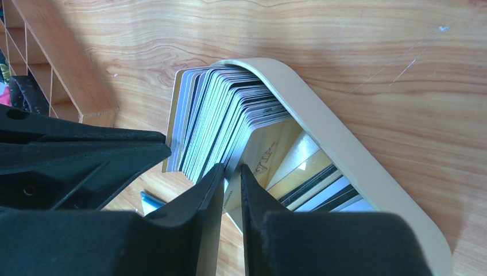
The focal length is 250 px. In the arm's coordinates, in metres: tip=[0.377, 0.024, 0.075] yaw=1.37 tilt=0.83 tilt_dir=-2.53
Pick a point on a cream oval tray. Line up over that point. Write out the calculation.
Cream oval tray: pixel (373, 181)
Spot straight below the gripper: (279, 143)
Gap right in the picture ≈ 0.071 m
Gap up in the picture ≈ 0.005 m, ignoring height (the point only appears below the landing spot because of the viewpoint)
Picture right, in the arm's axes = (cos(yaw), sin(yaw)) = (cos(1.37), sin(1.37)) = (0.199, 0.980)
Picture up, in the arm's axes = (-sin(yaw), cos(yaw)) = (-0.980, 0.199)
Move = gap right * picture right + gap up * picture up = 0.071 * (0.199, 0.980) + 0.005 * (-0.980, 0.199) = (0.009, 0.071) m
New position = tip + move = (0.377, 0.024) + (0.009, 0.071) = (0.386, 0.095) m
Distance to move = sqrt(0.009^2 + 0.071^2) = 0.072 m
Lined up already (within 0.02 m)? 0.072 >= 0.02, so no
